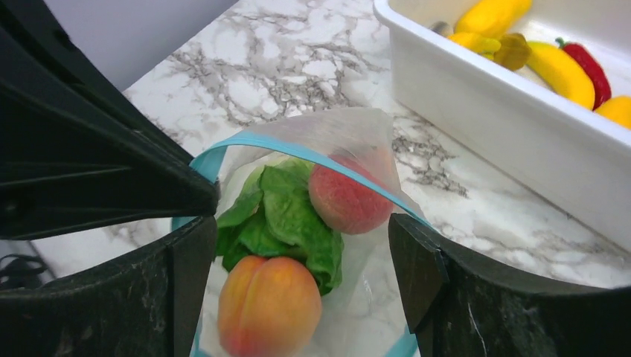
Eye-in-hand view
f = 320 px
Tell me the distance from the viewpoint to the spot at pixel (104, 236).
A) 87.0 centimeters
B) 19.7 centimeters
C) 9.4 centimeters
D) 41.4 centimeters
D)
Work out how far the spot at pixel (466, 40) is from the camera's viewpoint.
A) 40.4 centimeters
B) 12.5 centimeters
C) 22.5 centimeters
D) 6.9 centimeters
A)
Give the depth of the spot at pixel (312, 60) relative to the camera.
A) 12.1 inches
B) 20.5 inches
B)
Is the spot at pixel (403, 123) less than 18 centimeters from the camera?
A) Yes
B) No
B)
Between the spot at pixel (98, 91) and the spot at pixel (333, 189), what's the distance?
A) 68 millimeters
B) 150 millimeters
B)
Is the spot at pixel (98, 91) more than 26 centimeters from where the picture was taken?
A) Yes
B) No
B)
